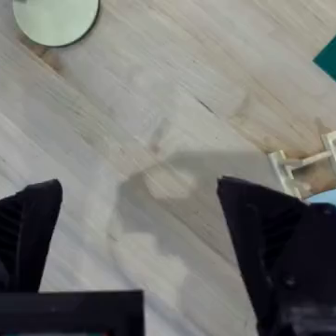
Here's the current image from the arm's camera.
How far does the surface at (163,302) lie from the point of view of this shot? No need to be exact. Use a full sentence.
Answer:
The distance between the lens and the surface at (163,302) is 0.45 m.
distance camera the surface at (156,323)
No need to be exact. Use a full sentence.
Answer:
The surface at (156,323) sits 0.45 m from the camera.
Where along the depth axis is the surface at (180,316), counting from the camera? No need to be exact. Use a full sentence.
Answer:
The distance between the lens and the surface at (180,316) is 0.45 m.
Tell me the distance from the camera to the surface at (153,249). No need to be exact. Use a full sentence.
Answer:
The estimated depth of the surface at (153,249) from the camera is 0.45 m.
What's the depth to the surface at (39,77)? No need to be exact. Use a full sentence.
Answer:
Looking through the camera, the surface at (39,77) is about 0.44 m away.
